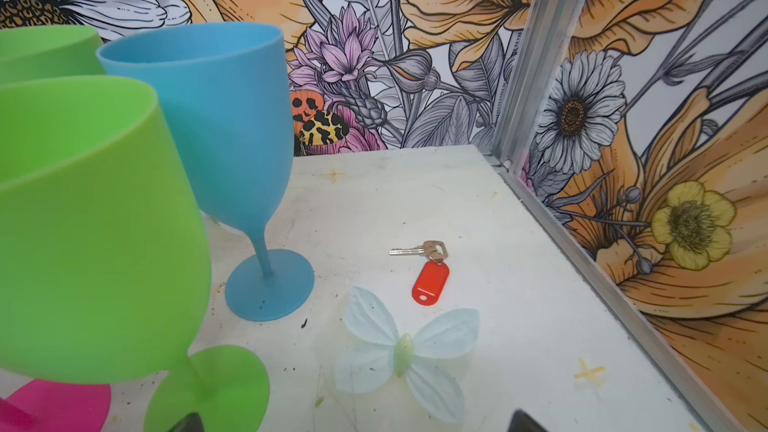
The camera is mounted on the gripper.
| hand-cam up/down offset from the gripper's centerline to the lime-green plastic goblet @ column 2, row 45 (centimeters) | up by 11 |
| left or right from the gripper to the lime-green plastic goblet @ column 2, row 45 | left |
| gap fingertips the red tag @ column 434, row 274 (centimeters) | 18 |
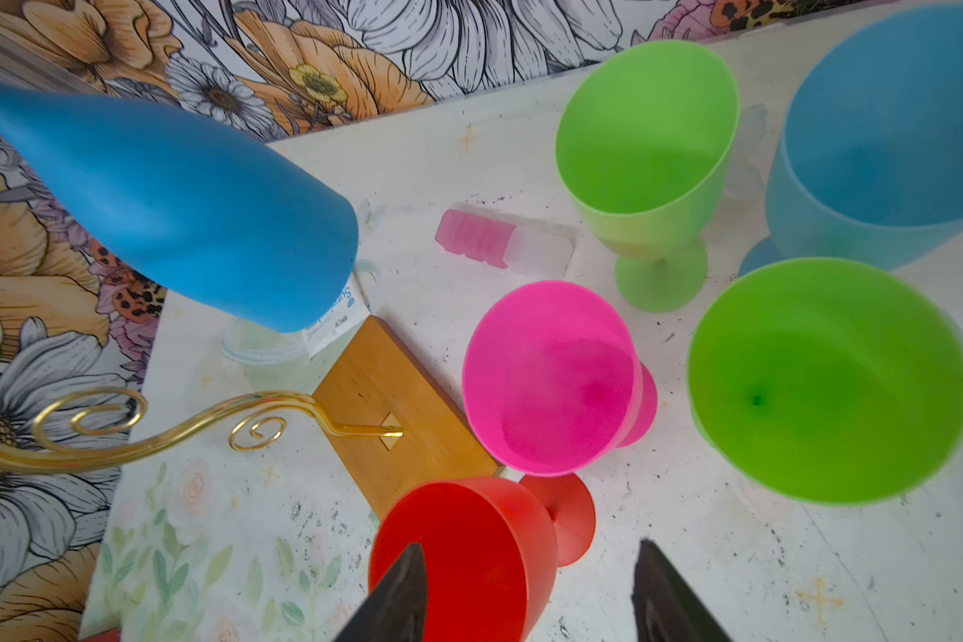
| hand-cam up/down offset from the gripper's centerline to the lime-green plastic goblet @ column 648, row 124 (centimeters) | up by 9 |
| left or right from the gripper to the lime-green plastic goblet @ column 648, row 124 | right |
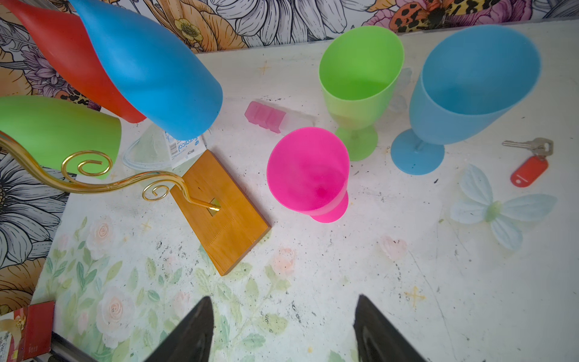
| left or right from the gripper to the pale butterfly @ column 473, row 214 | right |
